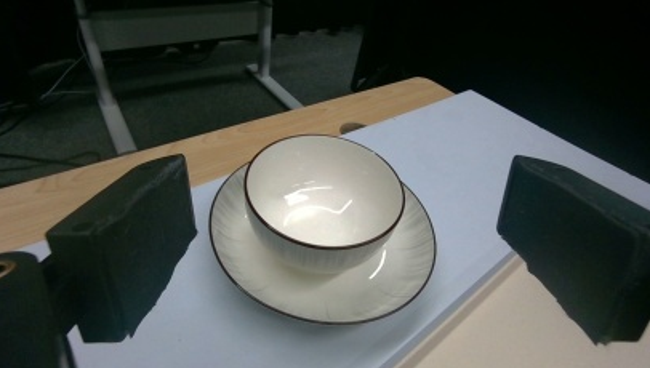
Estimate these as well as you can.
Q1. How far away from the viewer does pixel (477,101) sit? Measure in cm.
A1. Estimated at 56 cm.

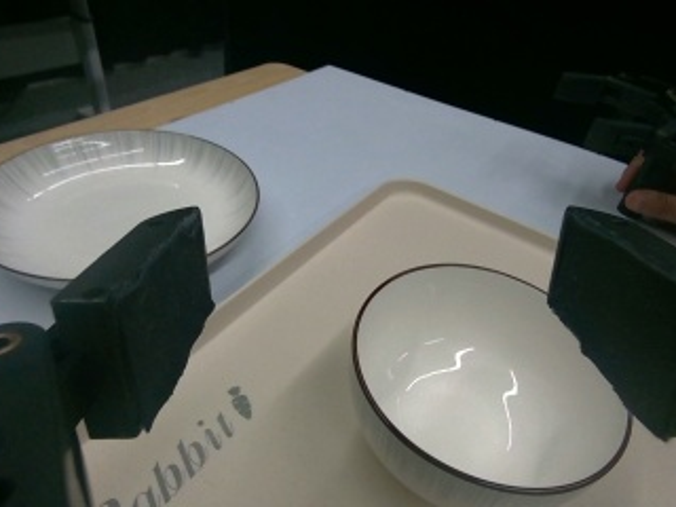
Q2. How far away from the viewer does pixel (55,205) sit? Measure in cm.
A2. Estimated at 33 cm.

